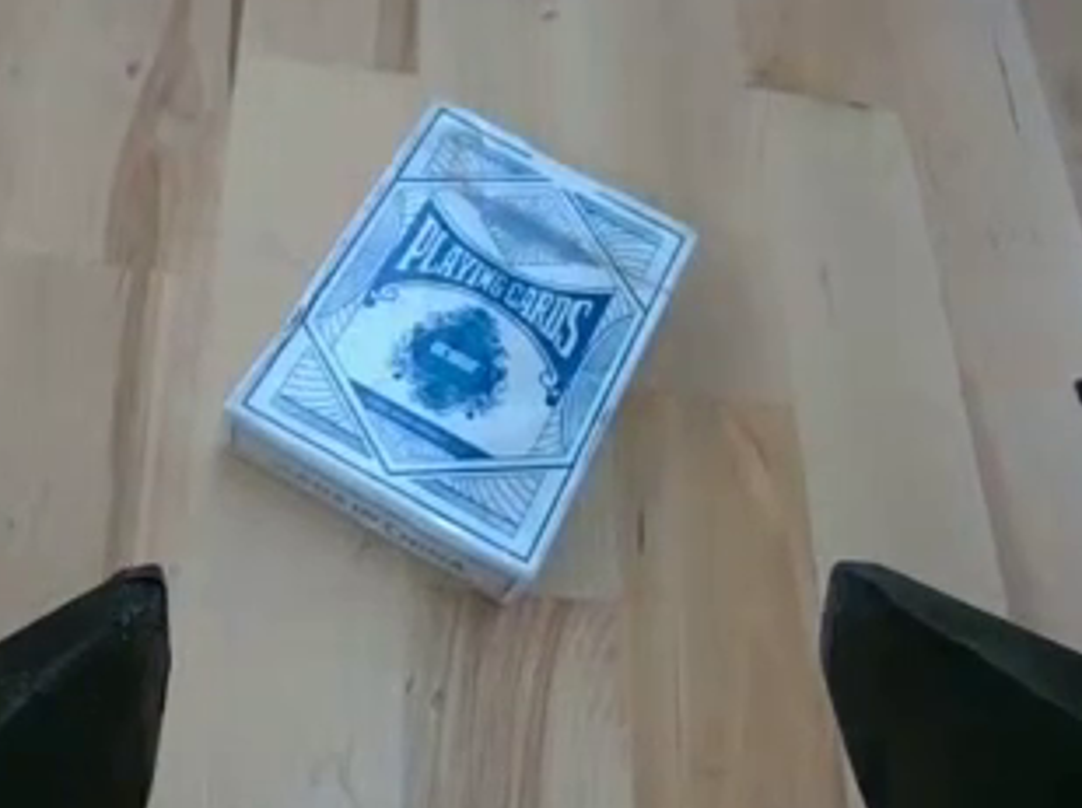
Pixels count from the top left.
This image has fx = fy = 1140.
[request] Does a 0.04 m opening suffice to grasp the blue-printed pack across its width?
A) No
B) Yes
[reply] A
